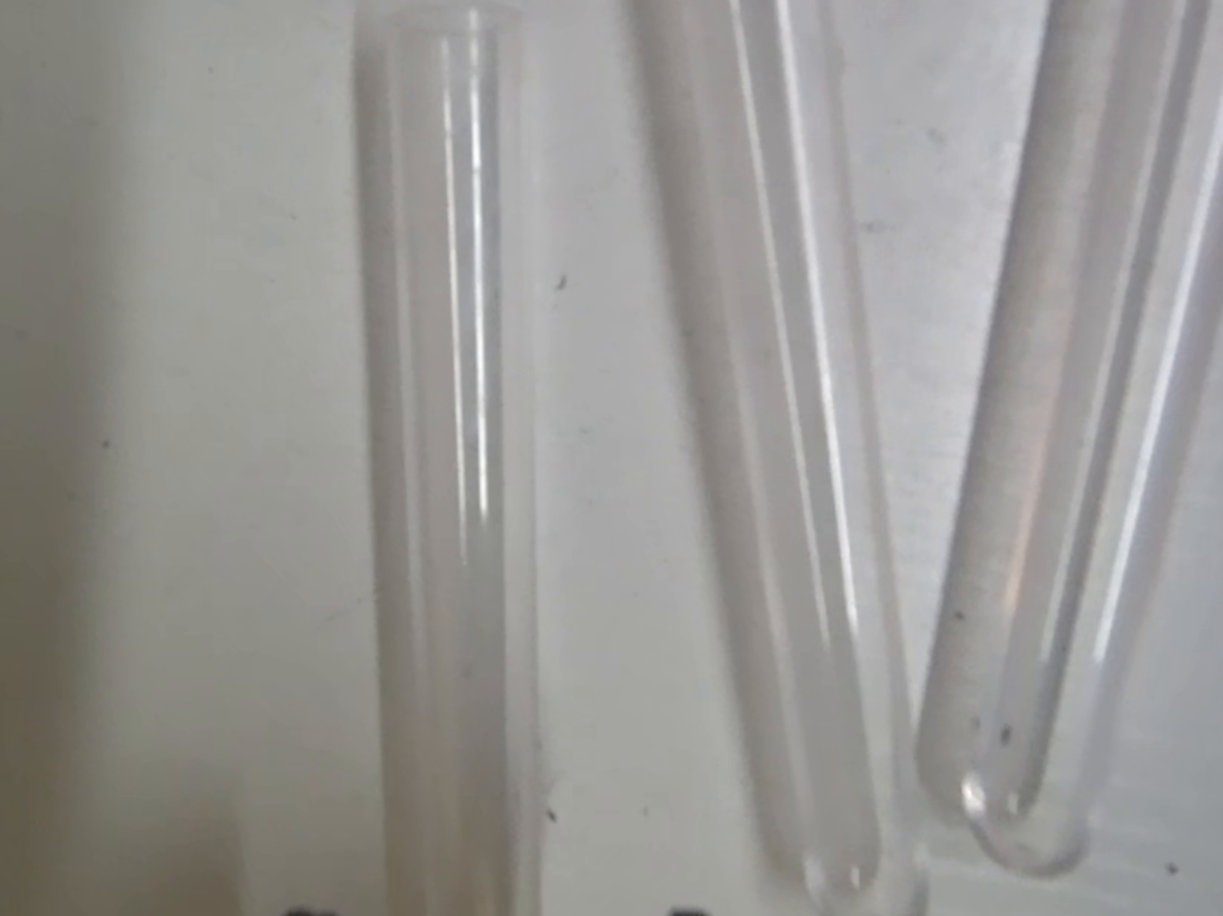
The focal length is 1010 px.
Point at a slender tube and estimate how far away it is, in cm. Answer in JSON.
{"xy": [446, 262], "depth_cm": 11.4}
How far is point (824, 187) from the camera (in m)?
0.109
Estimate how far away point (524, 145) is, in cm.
11.1
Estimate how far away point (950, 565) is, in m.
0.115
